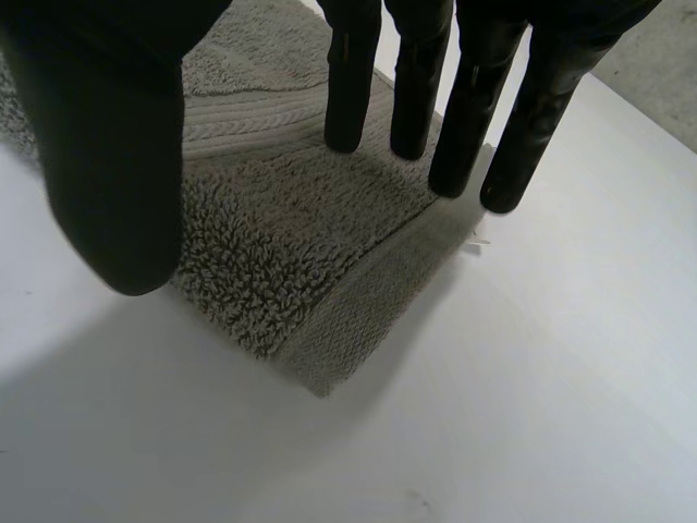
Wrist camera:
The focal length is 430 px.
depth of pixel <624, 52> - 56.2 cm
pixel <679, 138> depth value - 57.6 cm
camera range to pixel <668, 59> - 54.2 cm
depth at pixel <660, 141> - 54.4 cm
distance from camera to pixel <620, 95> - 58.7 cm
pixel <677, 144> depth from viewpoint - 55.9 cm
